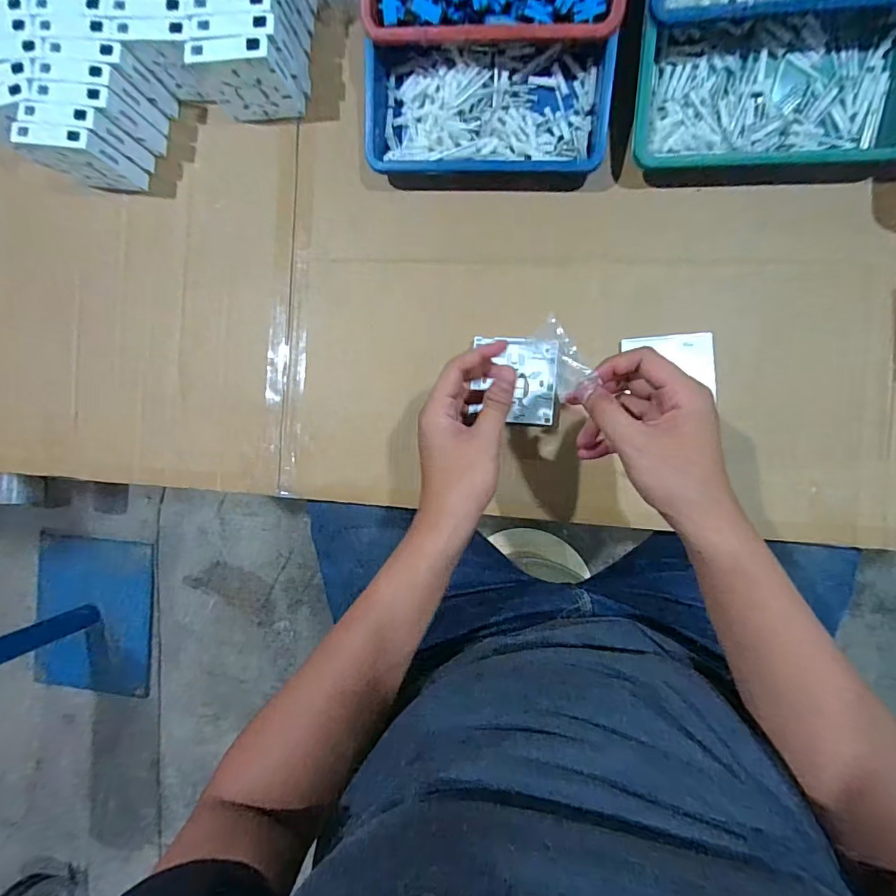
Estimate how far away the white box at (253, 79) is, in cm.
49.3
